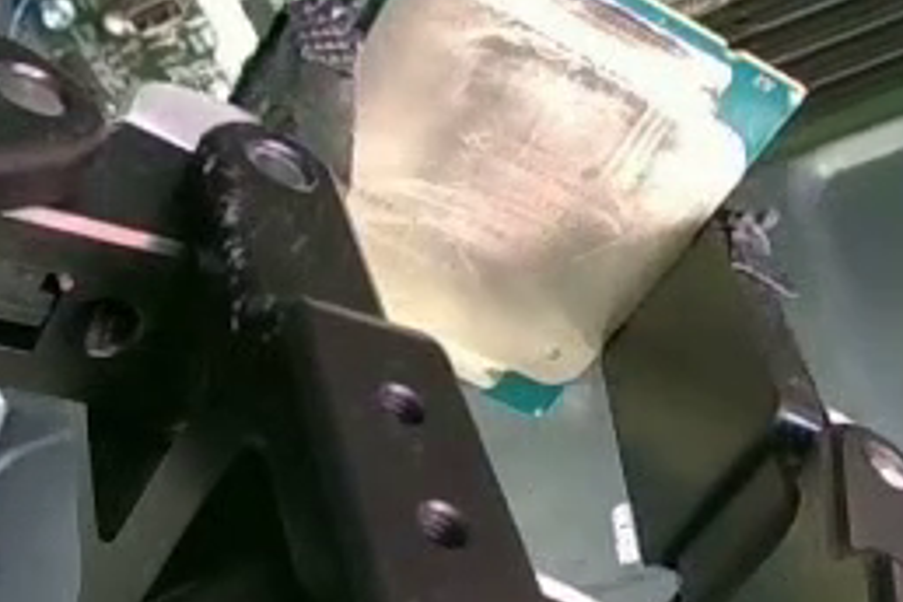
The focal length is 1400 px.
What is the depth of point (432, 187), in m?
0.15
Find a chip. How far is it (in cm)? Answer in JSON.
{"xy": [533, 134], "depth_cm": 14.3}
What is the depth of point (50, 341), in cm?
10.5
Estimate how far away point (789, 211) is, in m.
0.35
